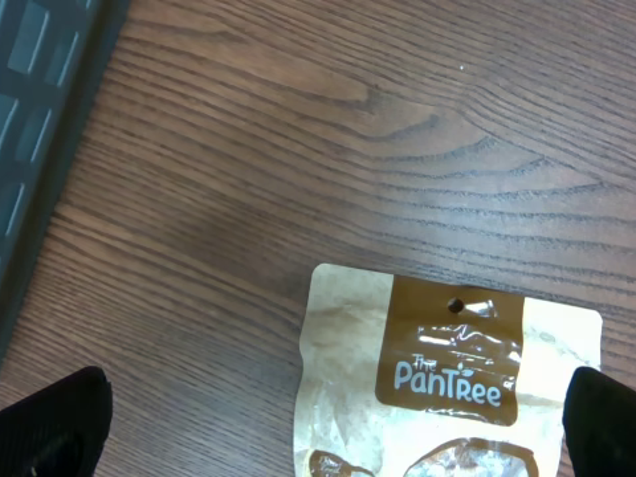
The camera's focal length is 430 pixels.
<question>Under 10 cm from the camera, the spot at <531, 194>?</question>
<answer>No</answer>
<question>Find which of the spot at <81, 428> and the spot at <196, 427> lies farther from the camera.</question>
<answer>The spot at <196, 427></answer>
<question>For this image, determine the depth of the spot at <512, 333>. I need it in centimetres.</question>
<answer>21.6 cm</answer>
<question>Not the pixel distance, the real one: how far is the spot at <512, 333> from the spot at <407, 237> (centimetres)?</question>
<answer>7.2 cm</answer>
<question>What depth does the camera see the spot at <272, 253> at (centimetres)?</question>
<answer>23.9 cm</answer>
